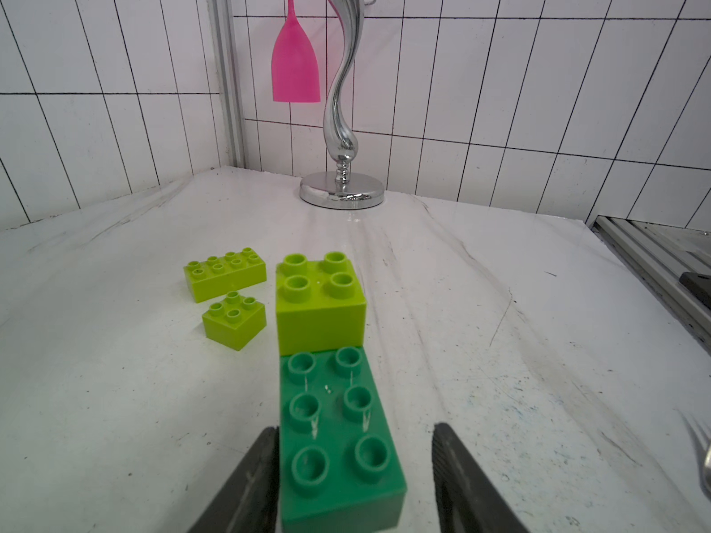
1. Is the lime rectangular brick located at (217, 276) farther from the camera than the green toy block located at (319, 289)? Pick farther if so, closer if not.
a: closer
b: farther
b
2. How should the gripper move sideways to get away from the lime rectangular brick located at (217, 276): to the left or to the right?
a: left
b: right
b
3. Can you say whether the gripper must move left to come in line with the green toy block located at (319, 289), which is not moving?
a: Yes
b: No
a
